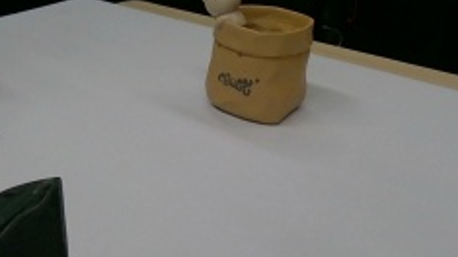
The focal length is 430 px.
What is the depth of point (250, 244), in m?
0.24
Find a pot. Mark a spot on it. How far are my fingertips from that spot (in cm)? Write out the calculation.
Where the fingertips would meet: pixel (263, 184), depth ~ 11.2 cm
Pot: pixel (258, 67), depth ~ 32.0 cm
Forward = object depth - fingertip depth = 32.0 - 11.2 = 20.8 cm
Right of the fingertips ~ 1.3 cm
Down from the fingertips ~ -7.6 cm
Distance = sqrt(forward**2 + right**2 + down**2) = sqrt(20.8**2 + 1.3**2 + (-7.6)**2) = 22.2 cm
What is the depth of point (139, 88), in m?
0.40
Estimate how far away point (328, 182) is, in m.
0.28
